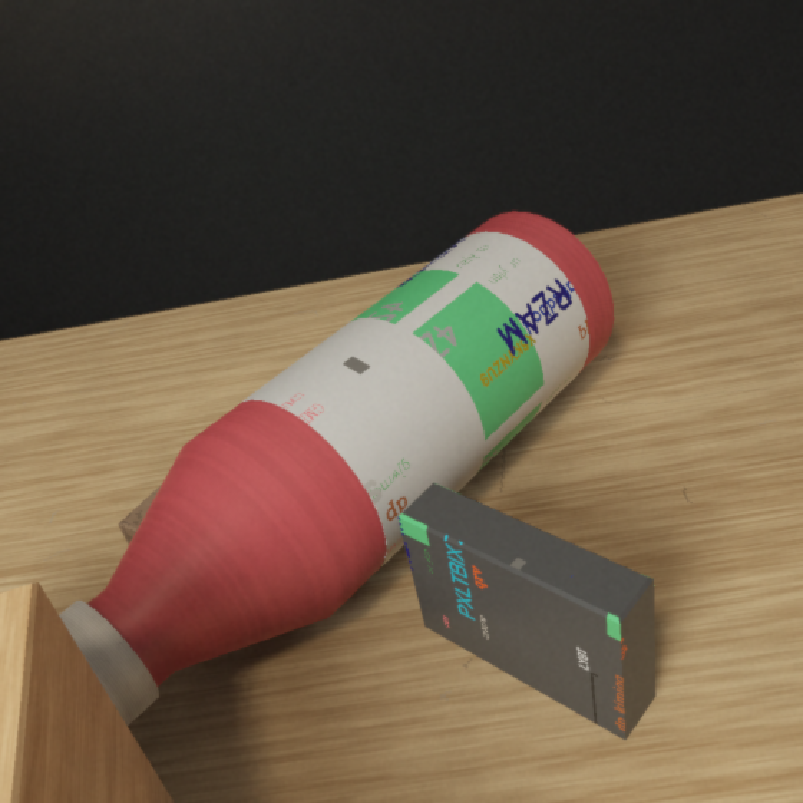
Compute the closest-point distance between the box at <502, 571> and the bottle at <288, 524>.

1.0 cm.

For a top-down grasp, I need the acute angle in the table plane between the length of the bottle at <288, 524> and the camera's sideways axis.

49°.

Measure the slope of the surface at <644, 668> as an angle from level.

90°.

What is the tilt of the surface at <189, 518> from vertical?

64°.

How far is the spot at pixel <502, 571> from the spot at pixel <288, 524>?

5.1 cm.

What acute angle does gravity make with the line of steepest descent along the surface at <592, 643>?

0°.

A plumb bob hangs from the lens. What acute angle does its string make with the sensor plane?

36°.

